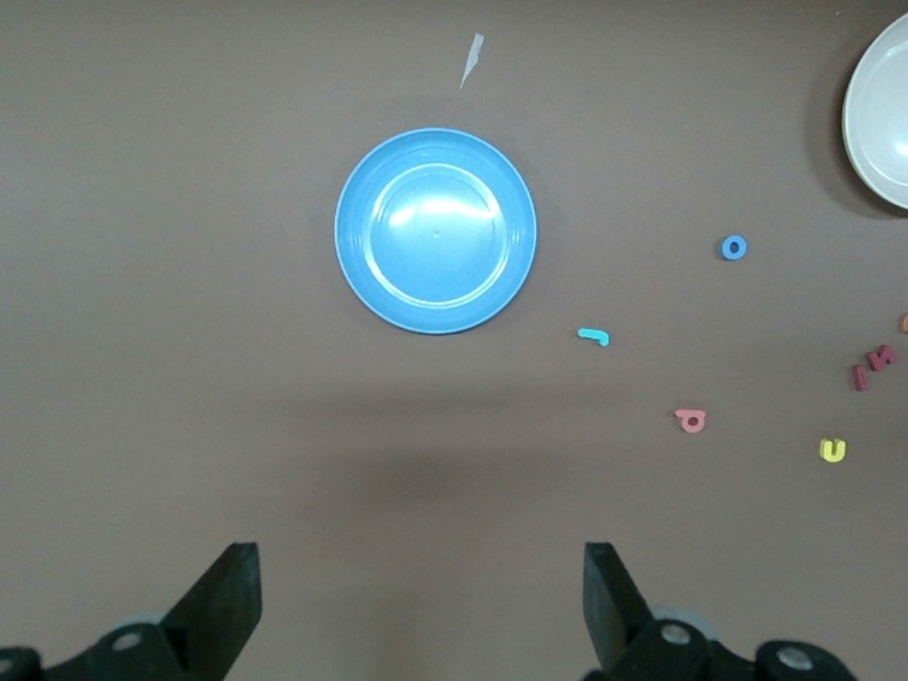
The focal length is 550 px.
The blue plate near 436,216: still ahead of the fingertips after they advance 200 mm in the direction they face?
yes

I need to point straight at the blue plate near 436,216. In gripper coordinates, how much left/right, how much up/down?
left: 13 mm and up: 159 mm

